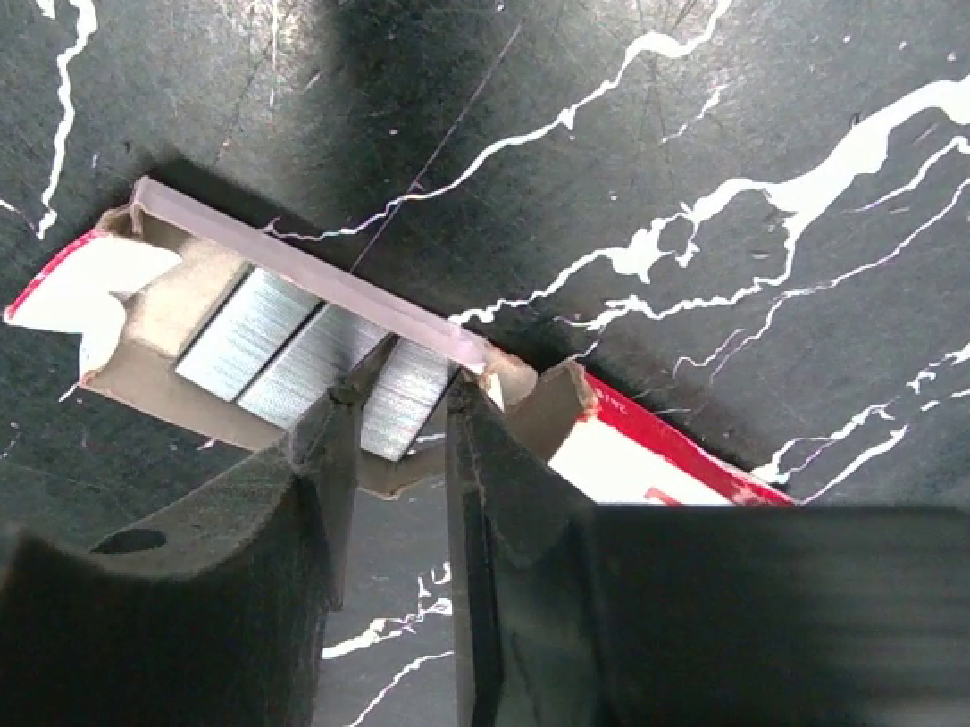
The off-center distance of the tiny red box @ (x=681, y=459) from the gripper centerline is 0.056 metres to the right.
